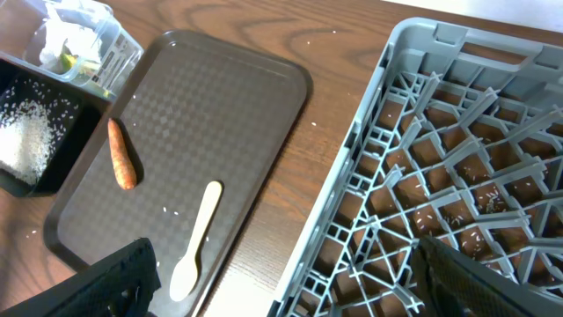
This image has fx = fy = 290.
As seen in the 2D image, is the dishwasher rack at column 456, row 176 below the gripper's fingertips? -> No.
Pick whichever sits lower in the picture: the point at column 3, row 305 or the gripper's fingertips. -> In the picture, the point at column 3, row 305 appears lower than the gripper's fingertips.
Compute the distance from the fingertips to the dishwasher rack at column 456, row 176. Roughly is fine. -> 311 mm in a straight line.
